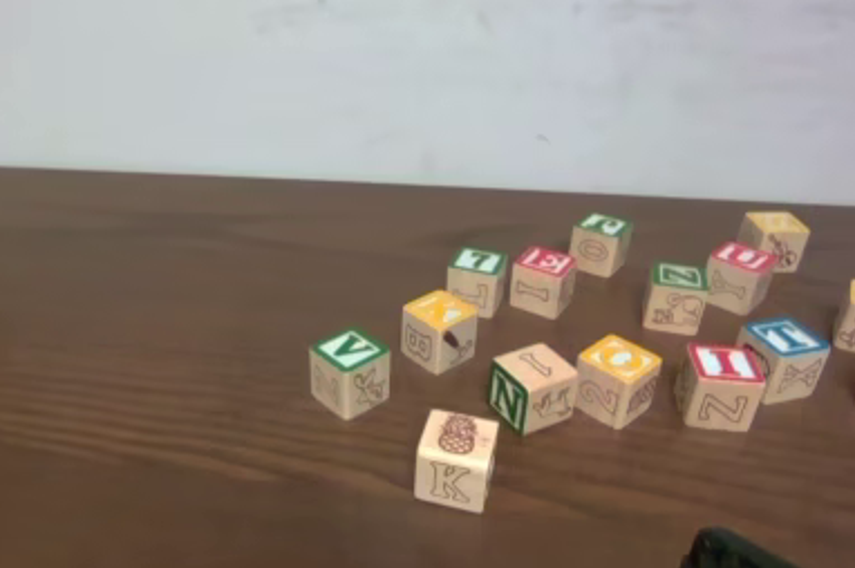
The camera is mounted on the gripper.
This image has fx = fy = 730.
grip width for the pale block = 0.030m
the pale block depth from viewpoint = 0.300m
